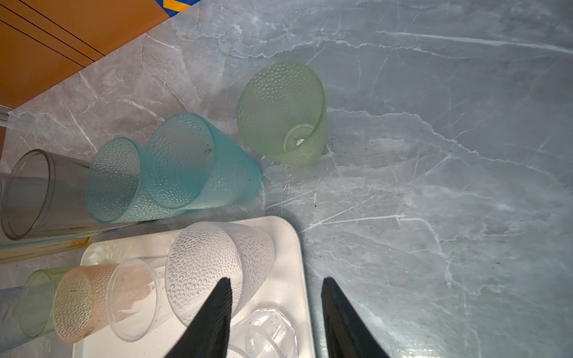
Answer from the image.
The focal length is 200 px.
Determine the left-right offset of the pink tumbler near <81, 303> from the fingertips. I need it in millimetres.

About 221 millimetres left.

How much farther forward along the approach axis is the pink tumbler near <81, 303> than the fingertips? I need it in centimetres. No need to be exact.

That'd be 8 centimetres.

